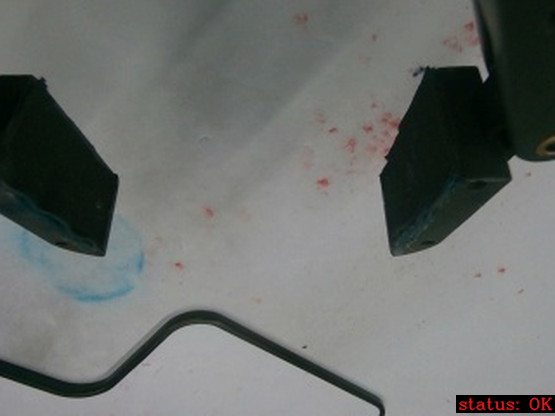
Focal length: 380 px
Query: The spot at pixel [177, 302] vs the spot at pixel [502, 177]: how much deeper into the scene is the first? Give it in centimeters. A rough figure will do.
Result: 9 centimeters.
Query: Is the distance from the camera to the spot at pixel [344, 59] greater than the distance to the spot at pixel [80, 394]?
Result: no
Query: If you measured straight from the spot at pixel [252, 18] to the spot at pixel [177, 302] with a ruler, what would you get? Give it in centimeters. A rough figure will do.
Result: They're about 12 centimeters apart.
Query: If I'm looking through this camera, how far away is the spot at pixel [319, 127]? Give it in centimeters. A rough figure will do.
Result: The camera is 13 centimeters from the spot at pixel [319, 127].
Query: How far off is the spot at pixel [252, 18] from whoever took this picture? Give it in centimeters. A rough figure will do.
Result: Around 11 centimeters.
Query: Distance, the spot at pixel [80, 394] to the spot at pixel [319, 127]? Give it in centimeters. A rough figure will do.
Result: It comes to 17 centimeters.
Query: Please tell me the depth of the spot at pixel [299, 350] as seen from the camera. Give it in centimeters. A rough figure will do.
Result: Around 20 centimeters.
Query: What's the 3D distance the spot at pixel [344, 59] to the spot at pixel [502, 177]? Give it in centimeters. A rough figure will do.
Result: Just about 7 centimeters.
